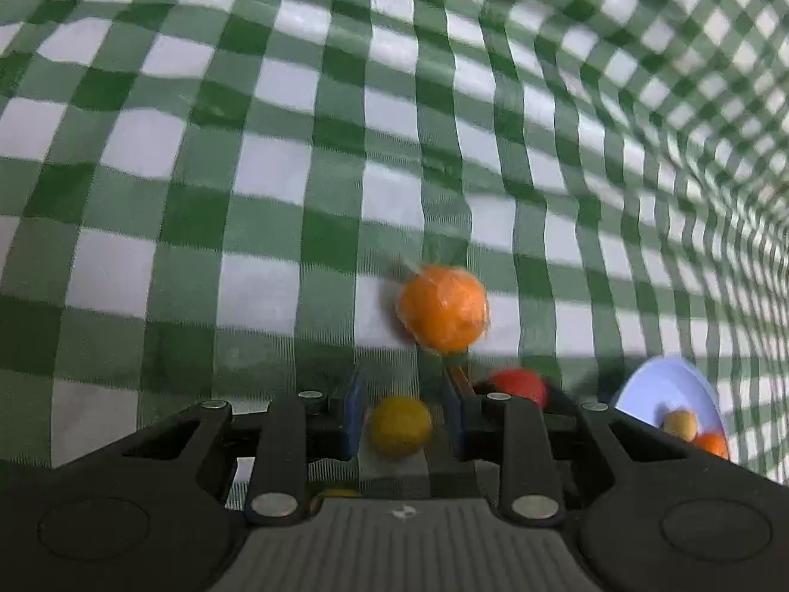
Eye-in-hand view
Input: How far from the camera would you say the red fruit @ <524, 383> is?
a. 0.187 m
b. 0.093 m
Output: a
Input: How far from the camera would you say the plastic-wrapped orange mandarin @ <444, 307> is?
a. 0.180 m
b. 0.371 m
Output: a
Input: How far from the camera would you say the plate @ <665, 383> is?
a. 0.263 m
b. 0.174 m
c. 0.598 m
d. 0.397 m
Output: a
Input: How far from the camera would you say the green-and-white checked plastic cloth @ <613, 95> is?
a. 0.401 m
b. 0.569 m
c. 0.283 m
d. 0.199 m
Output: a
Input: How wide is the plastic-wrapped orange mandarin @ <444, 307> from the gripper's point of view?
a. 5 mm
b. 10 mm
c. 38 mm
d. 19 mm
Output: c
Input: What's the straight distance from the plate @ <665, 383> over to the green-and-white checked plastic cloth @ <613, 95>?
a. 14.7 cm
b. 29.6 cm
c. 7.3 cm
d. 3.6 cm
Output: b
